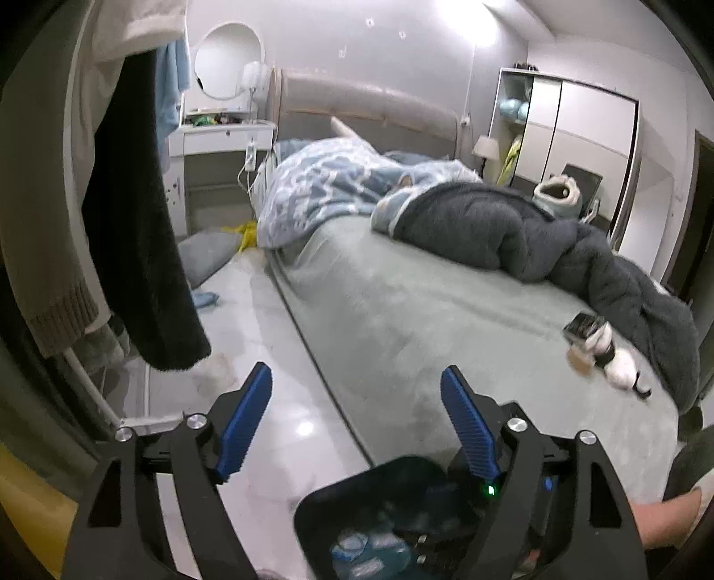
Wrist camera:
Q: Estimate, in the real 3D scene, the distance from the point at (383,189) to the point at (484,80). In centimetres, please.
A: Estimated: 244.2cm.
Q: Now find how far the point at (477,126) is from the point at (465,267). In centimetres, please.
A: approx 244.4cm
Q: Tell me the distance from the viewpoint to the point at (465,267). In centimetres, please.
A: Somewhere near 50.3cm.
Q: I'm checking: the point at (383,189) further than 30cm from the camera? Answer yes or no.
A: yes
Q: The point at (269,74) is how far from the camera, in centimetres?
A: Maybe 118.3cm.
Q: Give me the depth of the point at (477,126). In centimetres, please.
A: The depth is 209.5cm.
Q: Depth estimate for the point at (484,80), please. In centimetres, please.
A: Roughly 182.6cm from the viewpoint.
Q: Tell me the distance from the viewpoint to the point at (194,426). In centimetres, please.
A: 6.9cm from the camera.
